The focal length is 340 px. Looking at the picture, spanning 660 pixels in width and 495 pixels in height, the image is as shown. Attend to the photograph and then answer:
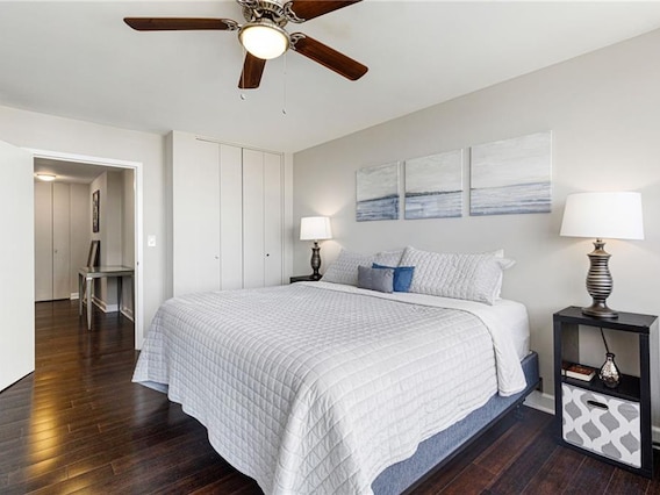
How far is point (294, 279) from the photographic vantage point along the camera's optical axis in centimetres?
432

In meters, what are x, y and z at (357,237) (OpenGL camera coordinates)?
(0.31, 0.12, -3.98)

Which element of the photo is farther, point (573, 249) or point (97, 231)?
point (97, 231)

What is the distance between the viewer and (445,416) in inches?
63.4

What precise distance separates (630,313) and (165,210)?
4.27 m

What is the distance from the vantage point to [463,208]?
3025 millimetres

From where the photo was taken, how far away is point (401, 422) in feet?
4.52

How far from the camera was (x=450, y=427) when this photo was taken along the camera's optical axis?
1683 millimetres

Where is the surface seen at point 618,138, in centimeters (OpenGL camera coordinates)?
(185, 70, -227)

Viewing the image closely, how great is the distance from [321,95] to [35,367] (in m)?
3.60

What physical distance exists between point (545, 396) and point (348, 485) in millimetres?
2106

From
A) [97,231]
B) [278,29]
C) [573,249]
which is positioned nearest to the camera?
[278,29]

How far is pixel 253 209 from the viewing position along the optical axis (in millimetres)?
4542

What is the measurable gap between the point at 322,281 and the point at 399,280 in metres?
1.03

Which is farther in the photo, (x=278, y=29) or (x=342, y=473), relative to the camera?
(x=278, y=29)

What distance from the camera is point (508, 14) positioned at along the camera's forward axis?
193 centimetres

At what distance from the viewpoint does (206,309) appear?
2.17 metres

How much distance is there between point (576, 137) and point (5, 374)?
468cm

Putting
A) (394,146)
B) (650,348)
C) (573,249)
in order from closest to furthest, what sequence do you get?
(650,348) < (573,249) < (394,146)

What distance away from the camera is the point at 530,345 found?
2.64m

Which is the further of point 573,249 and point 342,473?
point 573,249

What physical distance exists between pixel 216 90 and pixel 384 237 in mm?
2125

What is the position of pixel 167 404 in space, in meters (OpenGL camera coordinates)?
(-1.19, -1.15, -2.44)
